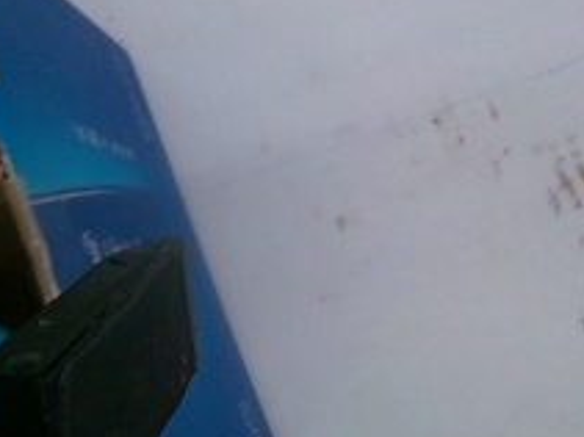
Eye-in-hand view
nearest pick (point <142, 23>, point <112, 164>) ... point <112, 164>
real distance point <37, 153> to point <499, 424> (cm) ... 26
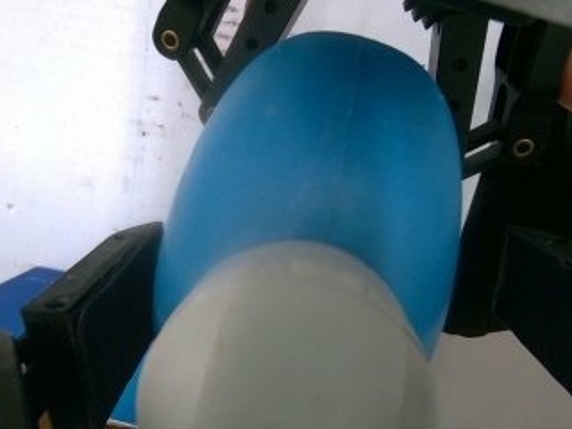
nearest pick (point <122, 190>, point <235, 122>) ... point <235, 122>
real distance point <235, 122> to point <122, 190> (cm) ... 31
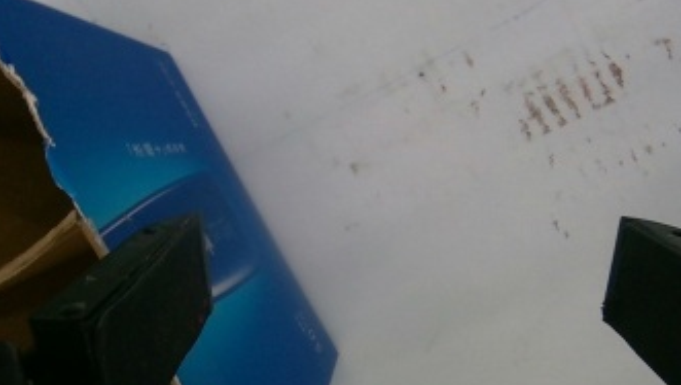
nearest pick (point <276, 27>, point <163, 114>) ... point <163, 114>
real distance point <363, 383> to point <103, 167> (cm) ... 24
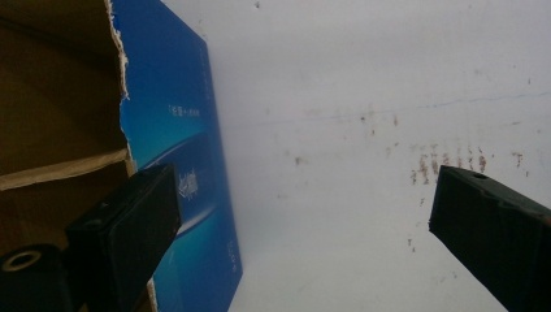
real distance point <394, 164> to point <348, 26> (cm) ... 14
